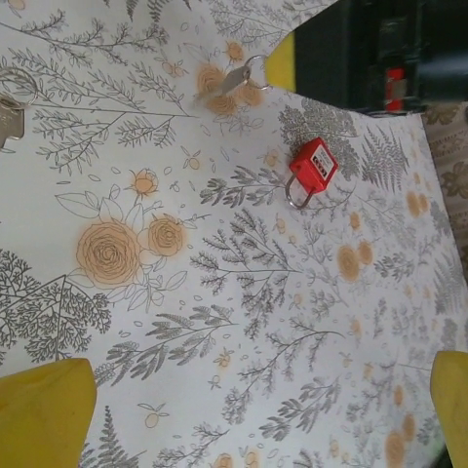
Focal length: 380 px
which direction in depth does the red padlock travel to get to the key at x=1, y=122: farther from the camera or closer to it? Closer
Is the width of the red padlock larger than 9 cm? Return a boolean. False
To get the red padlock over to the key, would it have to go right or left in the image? Left
